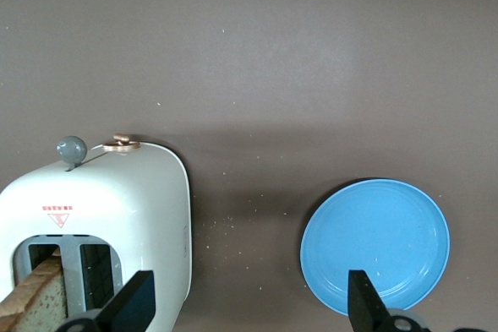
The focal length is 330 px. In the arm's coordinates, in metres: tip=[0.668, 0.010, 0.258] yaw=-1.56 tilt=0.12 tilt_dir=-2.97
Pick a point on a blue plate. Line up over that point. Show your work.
Blue plate: pixel (378, 225)
Going straight down, the gripper lands at: (261, 159)
Gap right in the image ≈ 0.156 m
Gap up in the image ≈ -0.097 m
Image right, in the arm's axes = (cos(yaw), sin(yaw)) = (cos(-1.56), sin(-1.56)) = (0.011, -1.000)
Image up, in the arm's axes = (-sin(yaw), cos(yaw)) = (1.000, 0.011)
Move = gap right × image right + gap up × image up = 0.156 × (0.011, -1.000) + (-0.097) × (1.000, 0.011) = (-0.095, -0.157) m
Goal = tip + move = (0.668, 0.010) + (-0.095, -0.157) = (0.573, -0.147) m
Distance to move = √((-0.095)² + (-0.157)²) = 0.184 m
Lined up before the move (within 0.02 m)? 0.184 ≥ 0.02, so no
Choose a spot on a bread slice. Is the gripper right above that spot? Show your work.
Bread slice: pixel (35, 309)
Going straight down, the gripper lands at: (261, 159)
Gap right in the image ≈ -0.169 m
Gap up in the image ≈ -0.068 m
Image right, in the arm's axes = (cos(yaw), sin(yaw)) = (cos(-1.56), sin(-1.56)) = (0.011, -1.000)
Image up, in the arm's axes = (-sin(yaw), cos(yaw)) = (1.000, 0.011)
Move = gap right × image right + gap up × image up = -0.169 × (0.011, -1.000) + (-0.068) × (1.000, 0.011) = (-0.070, 0.168) m
Goal = tip + move = (0.668, 0.010) + (-0.070, 0.168) = (0.598, 0.178) m
Distance to move = √((-0.070)² + 0.168²) = 0.182 m
Lined up (within 0.02 m)? 0.182 ≥ 0.02, so no
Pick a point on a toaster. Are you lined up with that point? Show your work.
Toaster: pixel (112, 206)
Going straight down, the gripper lands at: (261, 159)
Gap right in the image ≈ -0.119 m
Gap up in the image ≈ -0.001 m
Image right, in the arm's axes = (cos(yaw), sin(yaw)) = (cos(-1.56), sin(-1.56)) = (0.011, -1.000)
Image up, in the arm's axes = (-sin(yaw), cos(yaw)) = (1.000, 0.011)
Move = gap right × image right + gap up × image up = -0.119 × (0.011, -1.000) + (-0.001) × (1.000, 0.011) = (-0.002, 0.119) m
Goal = tip + move = (0.668, 0.010) + (-0.002, 0.119) = (0.666, 0.129) m
Distance to move = √((-0.002)² + 0.119²) = 0.119 m
Lined up (within 0.02 m)? 0.119 ≥ 0.02, so no
